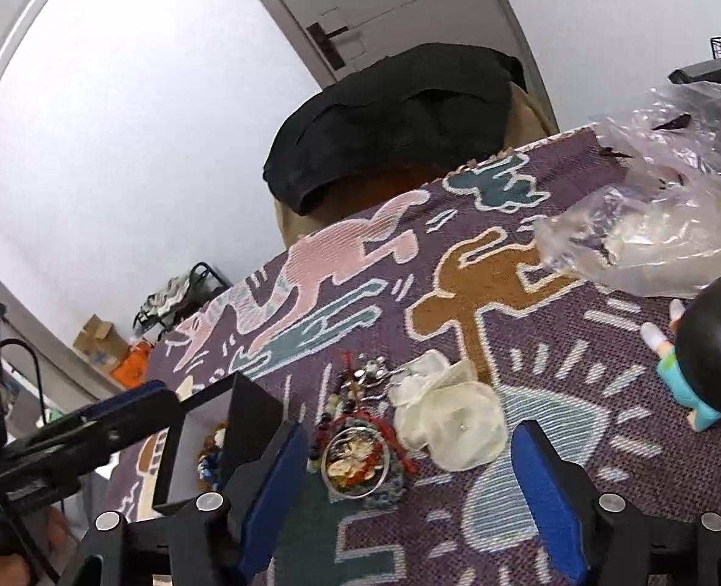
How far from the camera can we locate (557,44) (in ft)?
3.329

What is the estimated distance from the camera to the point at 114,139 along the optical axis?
1500 mm

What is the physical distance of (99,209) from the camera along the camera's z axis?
5.662ft

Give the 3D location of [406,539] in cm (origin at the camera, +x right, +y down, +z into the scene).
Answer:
(2.4, 14.7, 18.9)

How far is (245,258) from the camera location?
197.8cm

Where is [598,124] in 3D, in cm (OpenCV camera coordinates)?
(19.1, -14.7, 24.6)

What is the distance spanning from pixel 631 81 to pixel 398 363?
3.449ft

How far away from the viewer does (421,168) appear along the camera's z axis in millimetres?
616

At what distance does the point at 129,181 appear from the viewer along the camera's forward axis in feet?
5.411

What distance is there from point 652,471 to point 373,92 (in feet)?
2.177

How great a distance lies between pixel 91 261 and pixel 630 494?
258.1 centimetres

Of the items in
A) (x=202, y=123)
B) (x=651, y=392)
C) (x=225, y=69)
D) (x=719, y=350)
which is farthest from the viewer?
(x=202, y=123)

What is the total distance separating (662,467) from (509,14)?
5.673 ft

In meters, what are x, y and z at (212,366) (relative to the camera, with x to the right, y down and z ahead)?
(-0.203, 0.095, 0.479)

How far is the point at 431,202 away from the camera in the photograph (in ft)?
1.393

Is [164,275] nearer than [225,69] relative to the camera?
No

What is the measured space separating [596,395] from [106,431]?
10.29 inches

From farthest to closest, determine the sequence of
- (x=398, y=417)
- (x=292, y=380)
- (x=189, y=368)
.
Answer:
(x=189, y=368) > (x=292, y=380) > (x=398, y=417)

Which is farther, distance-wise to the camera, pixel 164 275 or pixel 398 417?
pixel 164 275

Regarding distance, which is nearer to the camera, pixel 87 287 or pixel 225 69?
pixel 225 69

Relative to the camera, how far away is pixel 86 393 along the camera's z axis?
7.732ft

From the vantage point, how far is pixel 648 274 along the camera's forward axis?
0.162m

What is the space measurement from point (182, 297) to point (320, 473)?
184.6 centimetres
